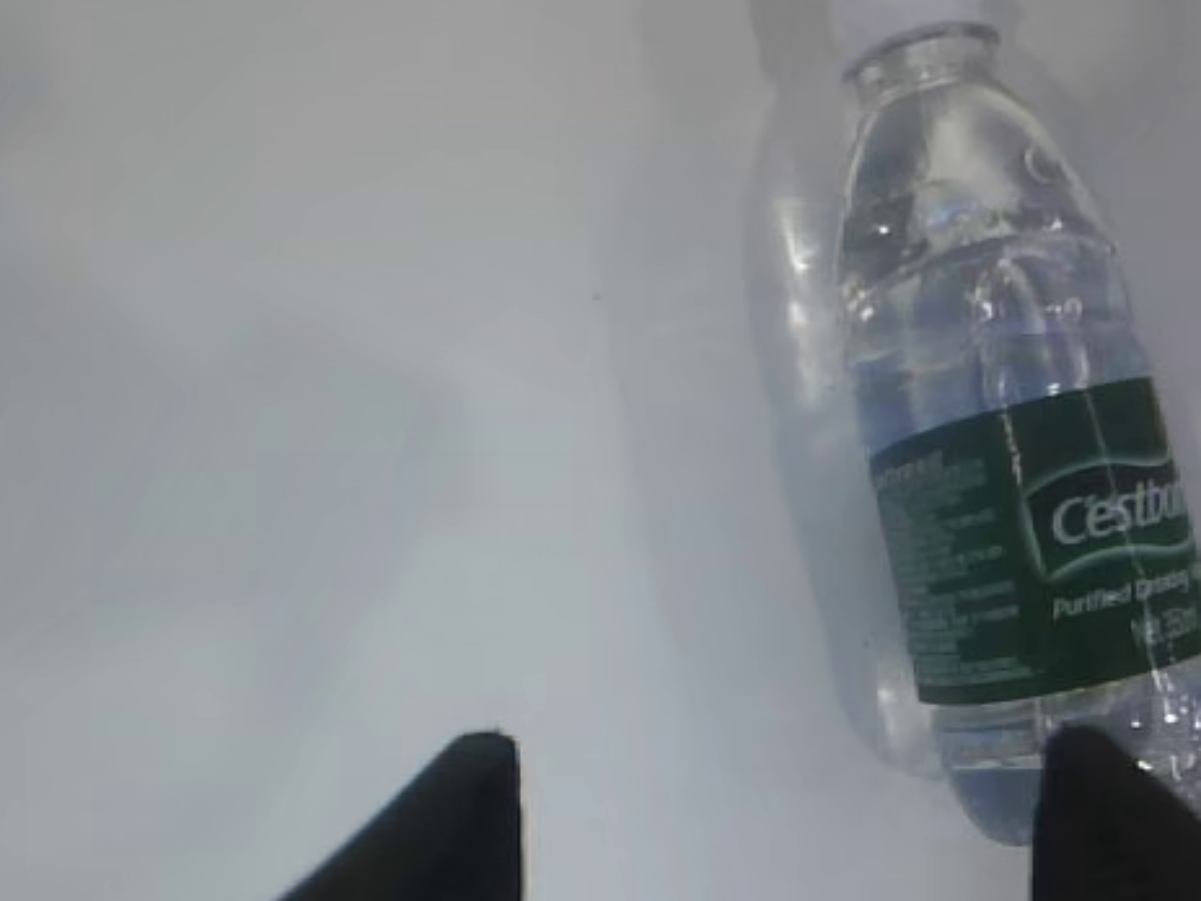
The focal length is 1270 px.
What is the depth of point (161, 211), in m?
0.290
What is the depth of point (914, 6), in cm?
25.5
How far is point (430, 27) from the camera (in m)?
0.294
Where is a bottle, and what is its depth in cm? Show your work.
Location: (1054, 604)
Edge pixels: (863, 432), (1145, 355)
Size in pixels = √((1145 - 863)² + (432 - 355)²) = 292 px
True size ≈ 5.6 cm
Depth = focal length · true size / size in pixels = 1270 · 5.6 / 292 = 24.4 cm
